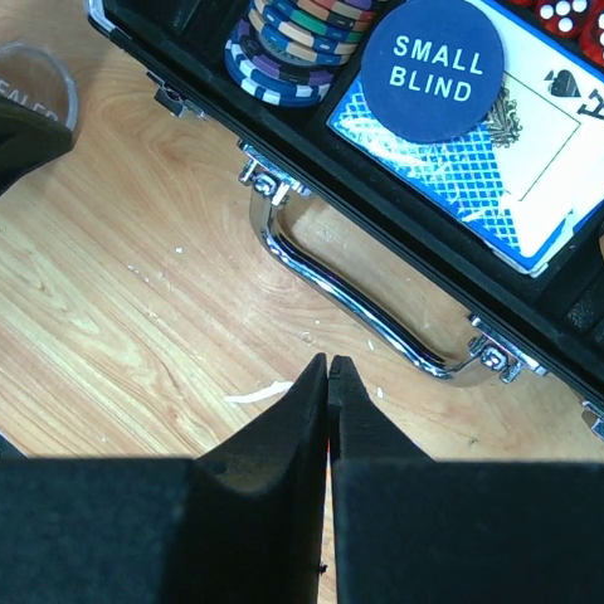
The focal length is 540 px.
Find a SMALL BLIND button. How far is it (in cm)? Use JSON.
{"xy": [432, 68], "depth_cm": 18.0}
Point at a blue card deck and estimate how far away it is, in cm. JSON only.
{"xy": [506, 164], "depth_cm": 18.2}
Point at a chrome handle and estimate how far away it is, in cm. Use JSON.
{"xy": [349, 308], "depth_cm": 22.4}
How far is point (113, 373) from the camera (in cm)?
25.8
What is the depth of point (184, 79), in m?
0.198
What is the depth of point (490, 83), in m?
0.177
